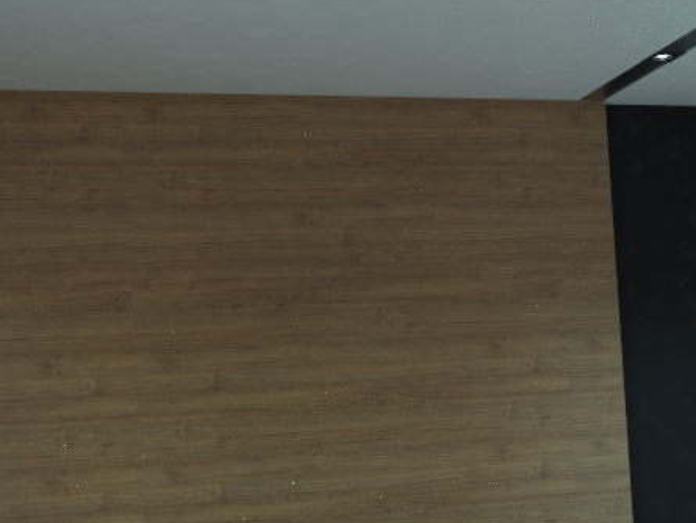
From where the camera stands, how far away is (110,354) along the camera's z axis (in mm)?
8787

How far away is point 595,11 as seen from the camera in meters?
7.76

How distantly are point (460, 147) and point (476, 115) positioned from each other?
262 millimetres

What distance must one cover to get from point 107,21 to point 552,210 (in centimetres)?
351

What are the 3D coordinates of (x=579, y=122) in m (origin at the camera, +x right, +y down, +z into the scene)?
(1.63, -0.97, 9.79)

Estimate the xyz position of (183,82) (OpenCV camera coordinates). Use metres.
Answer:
(-1.01, -1.10, 8.87)

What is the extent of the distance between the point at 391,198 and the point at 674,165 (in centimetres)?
220

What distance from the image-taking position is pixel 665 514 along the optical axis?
380 inches

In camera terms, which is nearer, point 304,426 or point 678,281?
point 304,426

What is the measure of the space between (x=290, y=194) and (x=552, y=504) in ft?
9.02

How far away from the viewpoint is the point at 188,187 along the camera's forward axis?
356 inches

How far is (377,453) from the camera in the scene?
9105 mm

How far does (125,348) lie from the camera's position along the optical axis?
8813mm

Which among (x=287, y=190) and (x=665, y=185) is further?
(x=665, y=185)

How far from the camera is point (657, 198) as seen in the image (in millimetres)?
9968

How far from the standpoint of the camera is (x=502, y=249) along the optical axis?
9518 mm

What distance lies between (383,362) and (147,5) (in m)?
2.98

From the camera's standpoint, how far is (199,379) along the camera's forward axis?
890 centimetres

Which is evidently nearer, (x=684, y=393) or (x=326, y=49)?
(x=326, y=49)

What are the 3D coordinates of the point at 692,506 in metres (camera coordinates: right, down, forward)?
(2.47, 1.75, 9.71)

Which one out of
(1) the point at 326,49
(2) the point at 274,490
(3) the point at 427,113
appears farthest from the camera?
(3) the point at 427,113

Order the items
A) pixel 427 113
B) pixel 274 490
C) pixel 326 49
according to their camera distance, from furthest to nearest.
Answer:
pixel 427 113
pixel 274 490
pixel 326 49

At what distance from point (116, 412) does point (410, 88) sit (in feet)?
9.30
